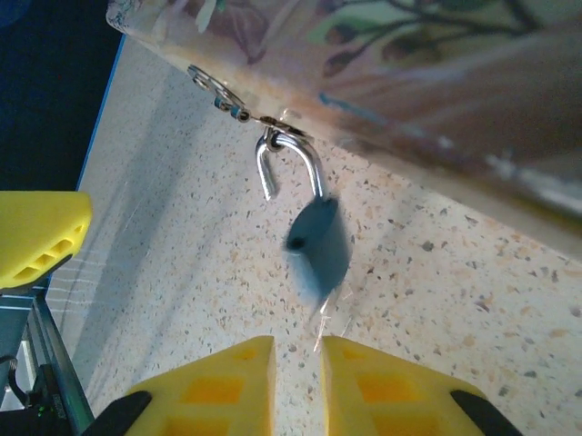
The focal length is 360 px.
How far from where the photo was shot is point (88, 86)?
598 mm

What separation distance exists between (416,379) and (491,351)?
0.04 metres

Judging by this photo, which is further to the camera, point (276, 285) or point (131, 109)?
point (131, 109)

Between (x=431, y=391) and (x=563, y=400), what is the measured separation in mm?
45

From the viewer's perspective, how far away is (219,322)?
0.627 feet

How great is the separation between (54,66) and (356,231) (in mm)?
640

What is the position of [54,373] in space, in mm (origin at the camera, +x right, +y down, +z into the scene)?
(-266, 170, 393)

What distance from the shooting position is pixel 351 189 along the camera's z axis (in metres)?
0.15

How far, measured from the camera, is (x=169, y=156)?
297 mm

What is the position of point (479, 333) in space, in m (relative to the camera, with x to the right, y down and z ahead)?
(0.053, 0.032, 0.099)

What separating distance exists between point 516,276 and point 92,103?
2.252 feet

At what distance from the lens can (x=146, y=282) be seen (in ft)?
0.89

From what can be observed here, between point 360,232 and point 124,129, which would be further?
point 124,129

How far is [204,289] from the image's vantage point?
210 millimetres

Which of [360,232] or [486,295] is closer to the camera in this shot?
[486,295]

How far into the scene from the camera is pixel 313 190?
0.16m

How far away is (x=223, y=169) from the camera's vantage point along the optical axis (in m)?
0.23

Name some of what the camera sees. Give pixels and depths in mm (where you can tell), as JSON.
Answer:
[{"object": "padlock", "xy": [318, 243]}, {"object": "silver shackle", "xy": [293, 163], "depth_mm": 177}]
